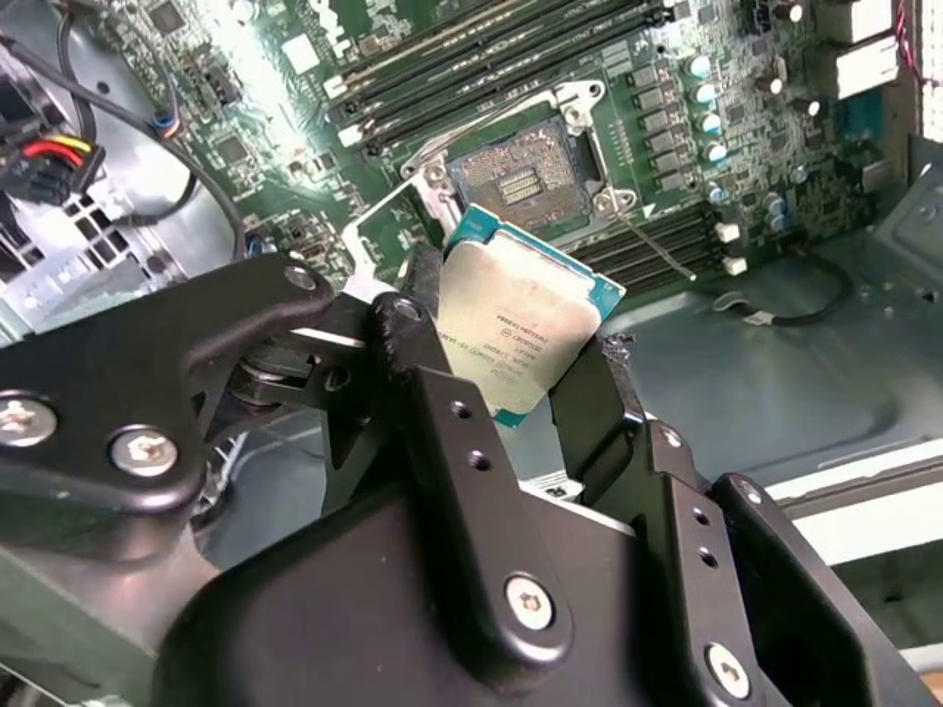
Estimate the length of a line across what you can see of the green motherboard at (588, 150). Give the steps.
Physical span ≈ 32.5 cm
Edges: (192, 150), (874, 150)
Span in pixels = 874 - 192 = 682 px
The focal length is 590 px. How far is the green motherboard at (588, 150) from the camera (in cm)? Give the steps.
Depth = focal length * physical span / span in pixels = 590 * 32.5 / 682 = 28.1 cm
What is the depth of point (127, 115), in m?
0.259
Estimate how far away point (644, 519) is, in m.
0.097
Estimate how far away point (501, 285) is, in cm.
14.2
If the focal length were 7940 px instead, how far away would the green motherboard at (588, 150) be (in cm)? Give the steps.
Depth = focal length * physical span / span in pixels = 7940 * 32.5 / 682 = 378.4 cm
